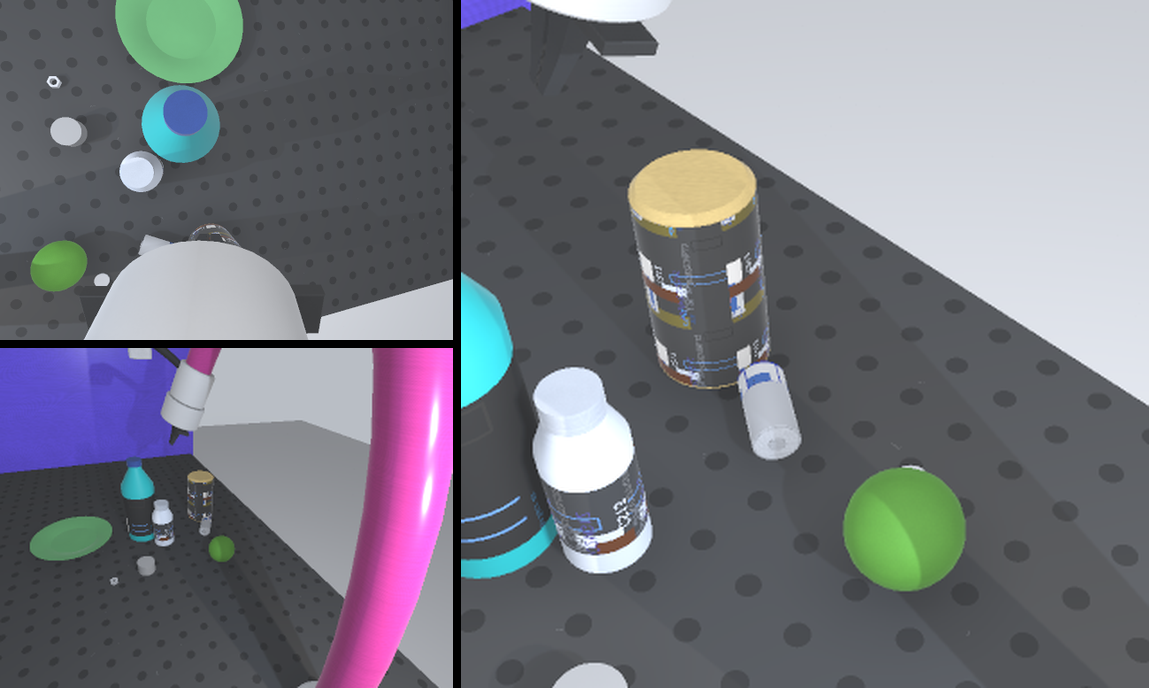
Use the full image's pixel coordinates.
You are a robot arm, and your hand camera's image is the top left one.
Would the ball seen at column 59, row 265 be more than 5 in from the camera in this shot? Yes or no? yes
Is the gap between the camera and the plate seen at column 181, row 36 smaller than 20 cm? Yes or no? no
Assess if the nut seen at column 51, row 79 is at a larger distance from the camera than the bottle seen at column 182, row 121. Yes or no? yes
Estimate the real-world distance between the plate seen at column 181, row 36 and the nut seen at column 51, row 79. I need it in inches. approx. 6.8 in
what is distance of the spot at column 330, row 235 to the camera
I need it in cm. approx. 42.0 cm
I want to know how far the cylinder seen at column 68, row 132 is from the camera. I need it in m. approx. 0.316 m
